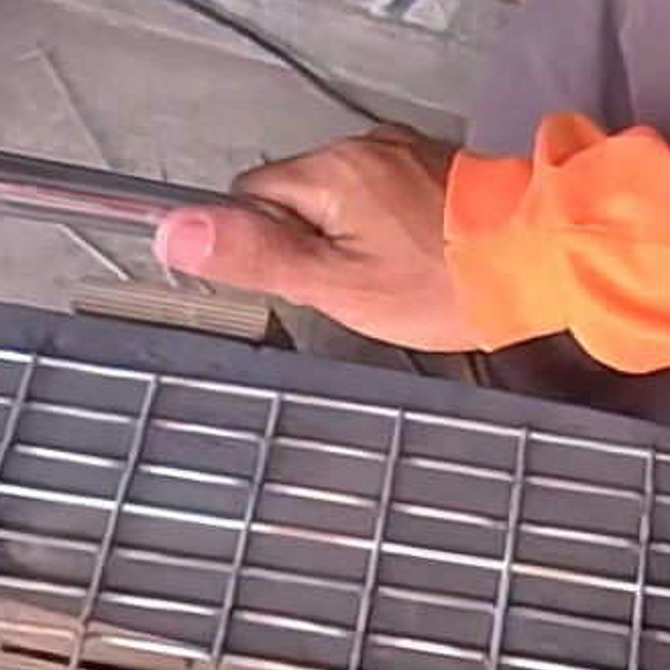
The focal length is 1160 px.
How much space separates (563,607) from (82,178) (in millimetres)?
266

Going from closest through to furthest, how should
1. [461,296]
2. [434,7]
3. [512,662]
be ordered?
[461,296] → [512,662] → [434,7]

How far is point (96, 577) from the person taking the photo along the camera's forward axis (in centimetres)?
51.2

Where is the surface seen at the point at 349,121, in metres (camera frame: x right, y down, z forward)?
(0.011, -0.166, 0.891)

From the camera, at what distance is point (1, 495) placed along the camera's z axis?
20.77 inches

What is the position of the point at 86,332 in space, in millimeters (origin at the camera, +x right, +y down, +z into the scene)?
(-112, -3, 553)

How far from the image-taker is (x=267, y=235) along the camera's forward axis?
14.78 inches

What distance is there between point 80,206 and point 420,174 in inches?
4.32

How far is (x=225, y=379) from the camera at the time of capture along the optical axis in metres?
0.54

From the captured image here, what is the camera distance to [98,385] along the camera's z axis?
539 millimetres

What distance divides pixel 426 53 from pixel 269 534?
0.43 m

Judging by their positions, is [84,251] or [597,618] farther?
[84,251]

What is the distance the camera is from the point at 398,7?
0.82m

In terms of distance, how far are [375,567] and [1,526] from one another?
15.9 centimetres

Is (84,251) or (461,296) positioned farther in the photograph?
(84,251)

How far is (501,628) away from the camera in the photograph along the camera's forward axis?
0.49 metres

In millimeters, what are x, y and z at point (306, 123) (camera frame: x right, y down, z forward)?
(-22, -165, 893)

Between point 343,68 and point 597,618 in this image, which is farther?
point 343,68

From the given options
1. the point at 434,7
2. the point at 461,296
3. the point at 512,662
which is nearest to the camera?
the point at 461,296

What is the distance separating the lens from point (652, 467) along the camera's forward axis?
0.51 meters

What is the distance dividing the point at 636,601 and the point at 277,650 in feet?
0.48

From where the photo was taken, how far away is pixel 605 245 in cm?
35.2

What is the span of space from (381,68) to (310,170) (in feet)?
1.62
